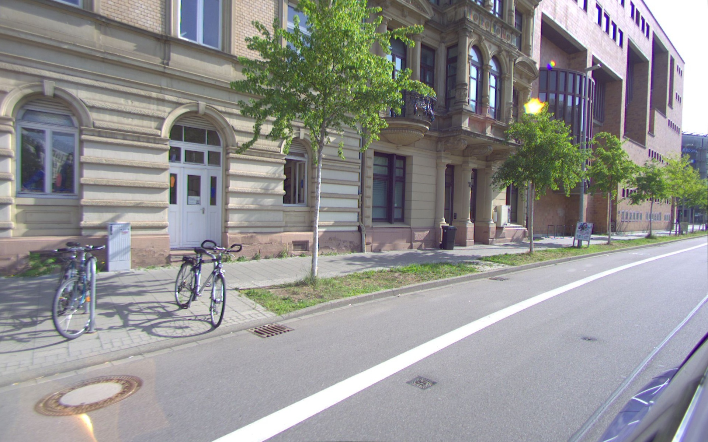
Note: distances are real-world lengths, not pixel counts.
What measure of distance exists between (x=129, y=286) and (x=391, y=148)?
942cm

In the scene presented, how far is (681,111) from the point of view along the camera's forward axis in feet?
149

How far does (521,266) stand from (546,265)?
4.78 feet

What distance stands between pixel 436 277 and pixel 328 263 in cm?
292

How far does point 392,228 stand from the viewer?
44.3ft

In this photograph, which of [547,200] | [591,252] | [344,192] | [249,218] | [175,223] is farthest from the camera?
[547,200]

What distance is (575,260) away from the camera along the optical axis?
536 inches

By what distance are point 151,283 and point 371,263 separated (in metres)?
5.62

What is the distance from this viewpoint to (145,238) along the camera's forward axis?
8.46m

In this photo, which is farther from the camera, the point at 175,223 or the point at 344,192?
the point at 344,192

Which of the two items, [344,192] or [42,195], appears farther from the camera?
[344,192]

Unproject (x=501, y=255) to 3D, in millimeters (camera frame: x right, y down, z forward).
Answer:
(5379, 1323, 12908)

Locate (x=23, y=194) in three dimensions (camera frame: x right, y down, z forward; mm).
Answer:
(-6663, -432, 7478)

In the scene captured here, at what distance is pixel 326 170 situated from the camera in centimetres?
1174

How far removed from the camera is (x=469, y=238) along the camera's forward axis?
16111mm

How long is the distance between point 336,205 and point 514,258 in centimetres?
638

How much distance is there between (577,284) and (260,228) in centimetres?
819

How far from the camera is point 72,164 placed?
813cm

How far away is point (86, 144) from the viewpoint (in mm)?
7786

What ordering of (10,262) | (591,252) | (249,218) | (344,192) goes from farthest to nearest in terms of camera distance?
(591,252)
(344,192)
(249,218)
(10,262)

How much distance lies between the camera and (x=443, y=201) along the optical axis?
15.0 metres

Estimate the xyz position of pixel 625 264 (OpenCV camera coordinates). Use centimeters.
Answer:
(932, 154, 1236)

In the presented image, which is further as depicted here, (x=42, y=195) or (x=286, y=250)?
(x=286, y=250)
